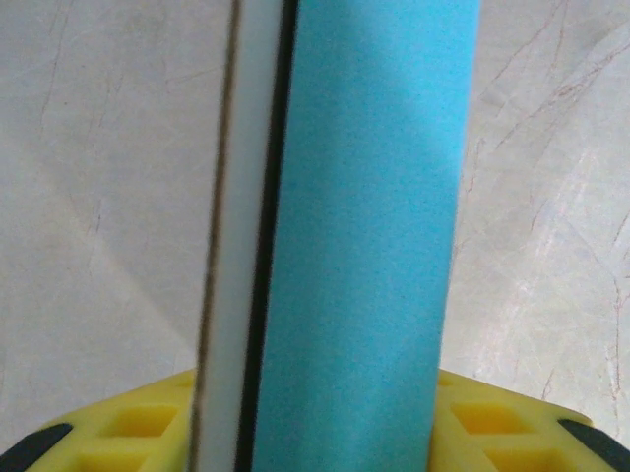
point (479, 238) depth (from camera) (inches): 7.3
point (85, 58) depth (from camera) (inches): 7.7
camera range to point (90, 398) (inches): 7.9
